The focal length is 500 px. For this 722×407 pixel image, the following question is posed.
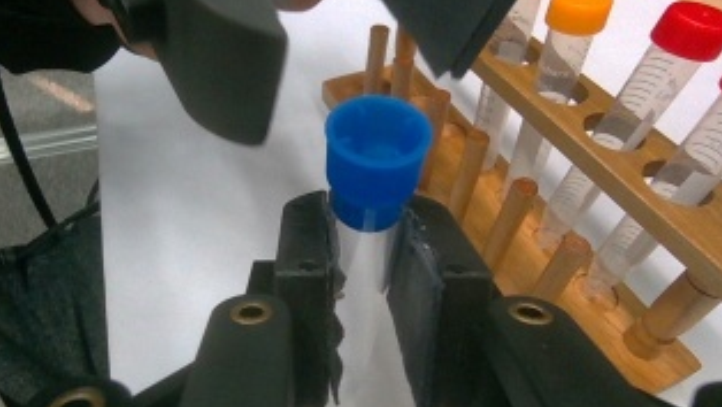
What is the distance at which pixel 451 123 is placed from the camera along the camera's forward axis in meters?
0.313

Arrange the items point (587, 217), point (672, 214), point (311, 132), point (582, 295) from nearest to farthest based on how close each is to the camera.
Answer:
point (672, 214), point (582, 295), point (587, 217), point (311, 132)

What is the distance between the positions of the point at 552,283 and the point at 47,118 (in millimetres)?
1409

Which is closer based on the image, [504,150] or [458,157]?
[458,157]

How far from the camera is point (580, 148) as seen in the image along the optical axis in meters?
0.196

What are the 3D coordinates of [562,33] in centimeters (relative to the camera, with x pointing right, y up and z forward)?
(7.5, 6.4, 19.5)

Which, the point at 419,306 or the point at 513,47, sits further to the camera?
the point at 513,47

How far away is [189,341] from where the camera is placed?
0.218m

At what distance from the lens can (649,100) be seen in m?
0.186

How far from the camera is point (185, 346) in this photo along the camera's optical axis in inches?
8.53

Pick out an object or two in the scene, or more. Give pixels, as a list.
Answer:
- blue cap [378, 159]

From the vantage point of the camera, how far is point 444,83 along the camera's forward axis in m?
0.362

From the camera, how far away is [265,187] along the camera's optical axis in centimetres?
28.4

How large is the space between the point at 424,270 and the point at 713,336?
22.9cm

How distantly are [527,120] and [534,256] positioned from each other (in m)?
0.069

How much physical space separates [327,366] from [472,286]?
0.084 feet

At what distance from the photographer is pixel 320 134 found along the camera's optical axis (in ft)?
1.047

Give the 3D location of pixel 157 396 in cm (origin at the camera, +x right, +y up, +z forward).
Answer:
(-2.7, -2.5, 6.3)
